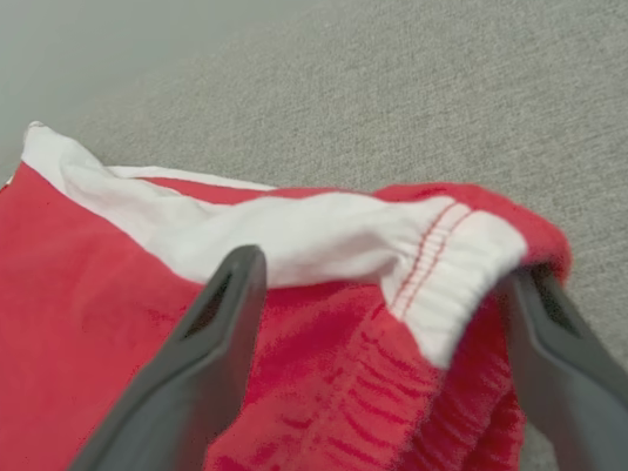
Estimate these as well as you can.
Input: So how far away from us is the spot at (506, 69) in this picture? Use a full sentence.
Output: Along the camera's viewing axis, the spot at (506, 69) is 19.6 centimeters out.
Input: Which one's nearer, the spot at (587, 246) or the spot at (55, 74)? Use a full sentence.
Output: Of the spot at (587, 246) and the spot at (55, 74), the camera is closer to the spot at (587, 246).
Input: need distance the spot at (233, 381) to the spot at (587, 246)
Use a full sentence.
Output: The 3D distance between the spot at (233, 381) and the spot at (587, 246) comes to 9.8 centimeters.
Input: What's the straight distance from the spot at (506, 69) over to the spot at (55, 74)? Use a full sentence.
Output: The Euclidean distance from the spot at (506, 69) to the spot at (55, 74) measures 70.7 centimeters.
Input: Depth estimate for the spot at (575, 179), please. Use a full sentence.
Output: The spot at (575, 179) appears at a camera distance of 15.4 centimeters.
Input: Identify the one closer to the camera: the spot at (233, 381) or the spot at (486, 118). Use a full sentence.
Output: Of the spot at (233, 381) and the spot at (486, 118), the one in front from the camera's view is the spot at (233, 381).
Input: So is the spot at (595, 51) further from the camera than 13 centimeters, would you say?
Output: Yes
